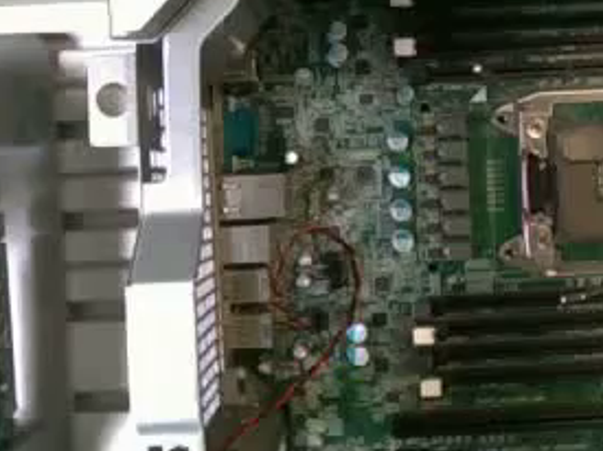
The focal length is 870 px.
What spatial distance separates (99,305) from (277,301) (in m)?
0.09

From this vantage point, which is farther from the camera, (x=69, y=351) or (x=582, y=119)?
(x=69, y=351)

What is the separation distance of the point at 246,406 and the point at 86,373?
80mm

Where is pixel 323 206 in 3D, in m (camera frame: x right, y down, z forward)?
(0.010, -0.008, 0.364)

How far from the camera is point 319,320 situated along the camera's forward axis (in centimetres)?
36.4

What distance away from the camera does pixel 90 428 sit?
15.61 inches

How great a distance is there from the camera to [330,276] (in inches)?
14.29

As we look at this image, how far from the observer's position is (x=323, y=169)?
36.4cm

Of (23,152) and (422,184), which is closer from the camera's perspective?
(422,184)

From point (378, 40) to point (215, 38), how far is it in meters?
0.14

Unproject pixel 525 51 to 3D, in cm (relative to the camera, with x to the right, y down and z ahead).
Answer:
(9.5, -7.4, 35.4)

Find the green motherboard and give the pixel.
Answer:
[367,206]

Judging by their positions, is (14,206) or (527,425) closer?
(527,425)

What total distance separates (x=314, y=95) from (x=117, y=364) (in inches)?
5.84

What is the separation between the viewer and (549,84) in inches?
14.00

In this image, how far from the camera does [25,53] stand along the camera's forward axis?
382 mm

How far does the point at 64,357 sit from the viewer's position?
1.297ft

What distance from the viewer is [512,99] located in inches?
14.06
